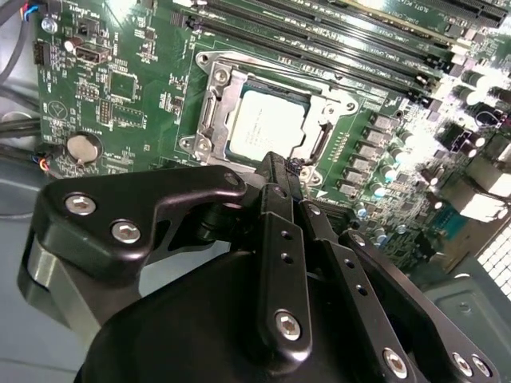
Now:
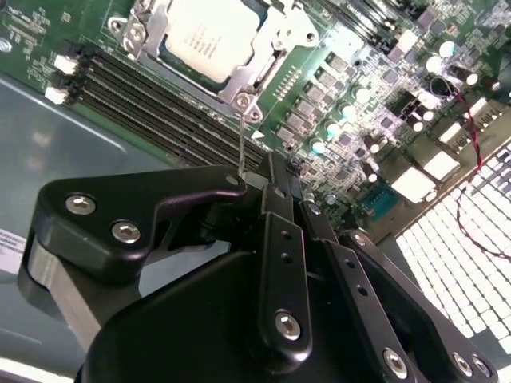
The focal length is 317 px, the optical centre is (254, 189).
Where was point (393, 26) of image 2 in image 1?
[425, 81]
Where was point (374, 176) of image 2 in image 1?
[439, 204]
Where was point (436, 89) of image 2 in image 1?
[482, 118]
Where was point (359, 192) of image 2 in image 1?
[427, 217]
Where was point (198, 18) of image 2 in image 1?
[252, 122]
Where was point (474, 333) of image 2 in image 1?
out of view
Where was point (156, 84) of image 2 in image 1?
hidden
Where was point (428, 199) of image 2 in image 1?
[500, 216]
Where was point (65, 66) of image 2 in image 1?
hidden
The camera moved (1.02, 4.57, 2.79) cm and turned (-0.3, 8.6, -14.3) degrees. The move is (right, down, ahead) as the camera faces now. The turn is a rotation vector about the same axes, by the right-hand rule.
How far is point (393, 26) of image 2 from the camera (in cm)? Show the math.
In image 1: (425, 81)
Lens distortion: small
Without the rotation = (425, 81) rotated by (0.3, -8.6, 14.3) degrees = (388, 124)
Shift in y = 124 - 26 = 98 px
Pixels from centre = 124 - 189 = -65 px
Depth = (focal length * move down - pixels from centre * move ahead) / shift = (317 * 4.57 - (-65) * 2.79) / 98 = (1448.69 - (-181.35)) / 98 = 1630.04 / 98 = 16.6 cm
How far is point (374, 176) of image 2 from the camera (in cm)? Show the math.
In image 1: (439, 204)
Lens distortion: small
Without the rotation = (439, 204) rotated by (0.3, -8.6, 14.3) degrees = (372, 238)
Shift in y = 238 - 176 = 62 px
Pixels from centre = 238 - 189 = 49 px
Depth = (focal length * move down - pixels from centre * move ahead) / shift = (317 * 4.57 - 49 * 2.79) / 62 = (1448.69 - 136.71) / 62 = 1311.98 / 62 = 21.2 cm
